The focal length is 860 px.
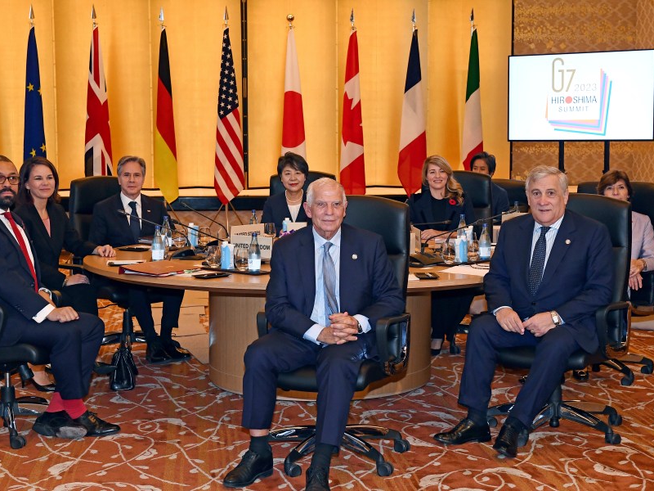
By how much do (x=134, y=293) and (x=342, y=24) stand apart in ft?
15.3

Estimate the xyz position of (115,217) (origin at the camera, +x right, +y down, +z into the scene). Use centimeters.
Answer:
(-137, -18, 554)

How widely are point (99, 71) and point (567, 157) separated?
15.6 ft

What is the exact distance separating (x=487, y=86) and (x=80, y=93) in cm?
413

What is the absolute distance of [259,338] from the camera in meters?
3.72

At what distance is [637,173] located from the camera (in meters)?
8.75

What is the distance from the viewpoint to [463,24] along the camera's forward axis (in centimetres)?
898

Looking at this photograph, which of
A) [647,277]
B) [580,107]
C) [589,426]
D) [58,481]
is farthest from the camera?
[580,107]

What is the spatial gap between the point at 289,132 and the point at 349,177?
72 centimetres

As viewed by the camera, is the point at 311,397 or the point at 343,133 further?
the point at 343,133

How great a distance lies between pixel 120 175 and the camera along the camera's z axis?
18.3ft

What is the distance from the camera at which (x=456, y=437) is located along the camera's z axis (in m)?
3.99

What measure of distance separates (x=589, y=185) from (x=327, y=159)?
381 centimetres

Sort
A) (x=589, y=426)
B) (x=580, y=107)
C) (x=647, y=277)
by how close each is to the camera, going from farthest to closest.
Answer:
(x=580, y=107) > (x=647, y=277) > (x=589, y=426)

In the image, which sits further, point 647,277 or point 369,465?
point 647,277

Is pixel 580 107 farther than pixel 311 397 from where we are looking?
Yes

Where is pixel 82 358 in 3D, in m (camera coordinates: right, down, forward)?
(-1.17, 0.54, 4.10)

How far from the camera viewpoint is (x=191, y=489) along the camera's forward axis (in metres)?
3.45

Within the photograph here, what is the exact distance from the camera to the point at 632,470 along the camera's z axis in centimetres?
367

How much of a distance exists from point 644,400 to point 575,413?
0.77 metres

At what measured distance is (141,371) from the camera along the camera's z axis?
211 inches

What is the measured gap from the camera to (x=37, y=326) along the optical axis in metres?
3.94

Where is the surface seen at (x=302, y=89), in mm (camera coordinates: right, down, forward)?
(-260, -1621, 8942)
